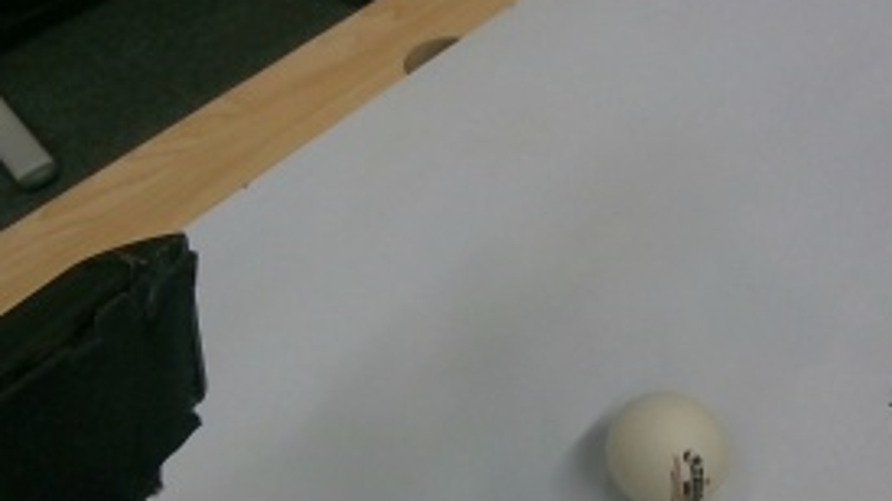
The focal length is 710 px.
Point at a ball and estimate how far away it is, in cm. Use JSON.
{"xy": [669, 450], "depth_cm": 22.4}
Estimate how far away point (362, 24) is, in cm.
47.5
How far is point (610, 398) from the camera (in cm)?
27.6
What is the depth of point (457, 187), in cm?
35.0
